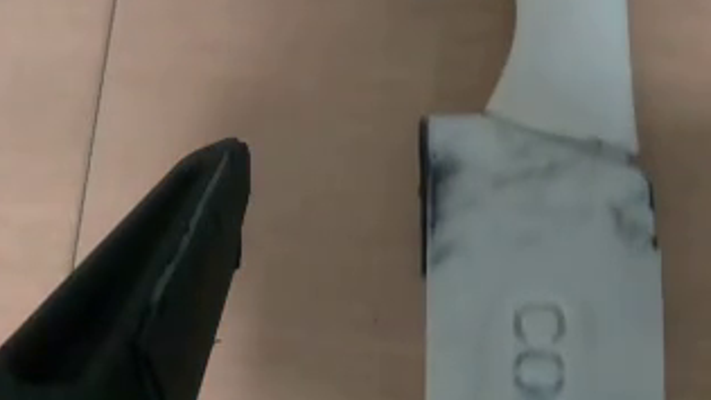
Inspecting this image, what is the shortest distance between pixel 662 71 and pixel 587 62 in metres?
0.02

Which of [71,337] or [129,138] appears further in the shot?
[129,138]

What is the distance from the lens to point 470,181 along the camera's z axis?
12.5cm

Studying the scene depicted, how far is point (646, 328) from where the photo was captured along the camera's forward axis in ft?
0.38

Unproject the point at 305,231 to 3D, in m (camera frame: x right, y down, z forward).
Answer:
(-0.010, 0.007, 0.156)

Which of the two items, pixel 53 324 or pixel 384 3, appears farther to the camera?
pixel 384 3

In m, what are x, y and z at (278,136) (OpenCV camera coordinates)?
(-0.016, -0.013, 0.160)

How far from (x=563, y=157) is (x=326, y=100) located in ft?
0.18

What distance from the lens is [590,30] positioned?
0.13 meters

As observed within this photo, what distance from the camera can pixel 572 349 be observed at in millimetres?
117

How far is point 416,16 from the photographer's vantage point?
0.508 ft

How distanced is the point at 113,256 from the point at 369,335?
0.212ft

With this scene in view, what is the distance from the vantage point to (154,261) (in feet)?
0.33

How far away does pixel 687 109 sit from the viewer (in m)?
0.14

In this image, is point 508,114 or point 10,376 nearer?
point 10,376

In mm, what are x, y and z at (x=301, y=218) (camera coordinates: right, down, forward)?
(-11, 4, 156)

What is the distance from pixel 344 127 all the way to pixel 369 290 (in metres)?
0.03

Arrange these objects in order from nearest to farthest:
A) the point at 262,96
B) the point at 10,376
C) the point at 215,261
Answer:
the point at 10,376 → the point at 215,261 → the point at 262,96

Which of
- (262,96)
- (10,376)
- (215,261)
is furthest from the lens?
(262,96)

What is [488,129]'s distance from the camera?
0.13 meters

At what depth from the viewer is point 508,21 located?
0.489 ft

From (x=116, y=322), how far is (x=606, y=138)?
0.08 metres
